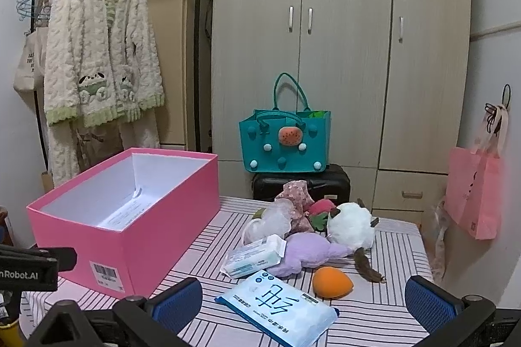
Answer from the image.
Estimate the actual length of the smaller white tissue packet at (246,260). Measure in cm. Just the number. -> 9.2
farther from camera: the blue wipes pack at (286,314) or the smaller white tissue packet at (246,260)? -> smaller white tissue packet
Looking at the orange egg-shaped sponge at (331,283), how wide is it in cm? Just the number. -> 4.9
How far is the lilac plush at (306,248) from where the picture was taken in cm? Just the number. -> 42.1
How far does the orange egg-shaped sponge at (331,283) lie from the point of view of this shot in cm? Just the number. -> 37.4
